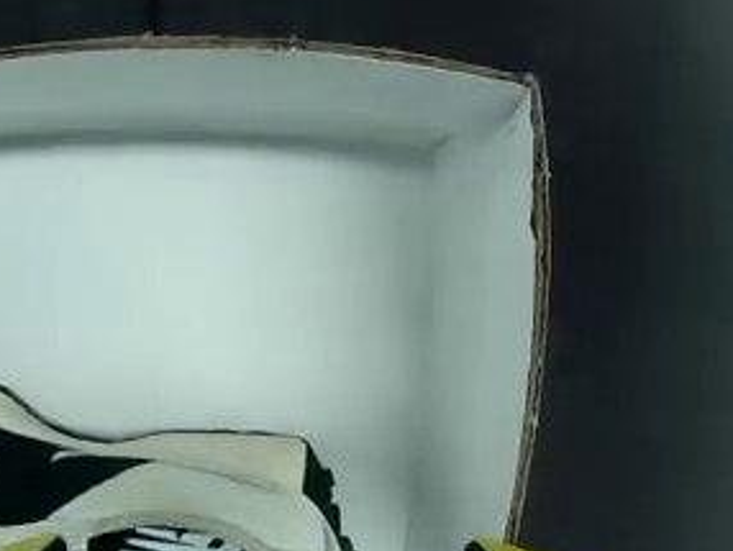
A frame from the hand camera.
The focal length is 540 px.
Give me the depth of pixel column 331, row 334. 26.1 centimeters
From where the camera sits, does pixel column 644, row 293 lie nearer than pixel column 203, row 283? no
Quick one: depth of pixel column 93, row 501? 15.7 centimeters
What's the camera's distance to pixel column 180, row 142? 25.0 centimeters
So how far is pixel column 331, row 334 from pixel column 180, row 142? 12.0 centimeters
